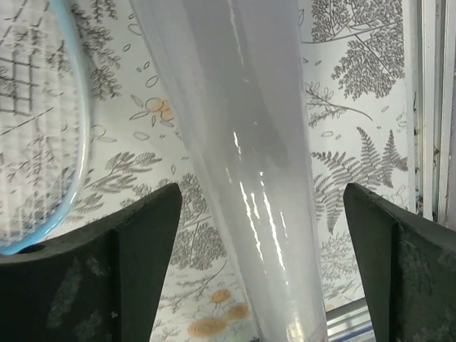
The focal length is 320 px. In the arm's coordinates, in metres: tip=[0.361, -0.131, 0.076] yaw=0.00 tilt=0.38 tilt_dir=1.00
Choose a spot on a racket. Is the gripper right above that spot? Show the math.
Racket: at (44, 76)
Where the gripper would land: (247, 152)
Error right in the image ≈ -0.099 m
Error up in the image ≈ 0.044 m
Image right, in the arm's axes = (cos(yaw), sin(yaw)) = (cos(0.00), sin(0.00)) = (1.000, 0.000)
Image up, in the arm's axes = (-sin(yaw), cos(yaw)) = (0.000, 1.000)
Move = error right * image right + error up * image up = -0.099 * (1.000, 0.000) + 0.044 * (0.000, 1.000) = (-0.099, 0.044) m
Target = tip + move = (0.361, -0.131) + (-0.099, 0.044) = (0.262, -0.087) m
Distance to move = sqrt((-0.099)^2 + 0.044^2) = 0.108 m
Lined up (within 0.02 m)? 0.108 >= 0.02, so no
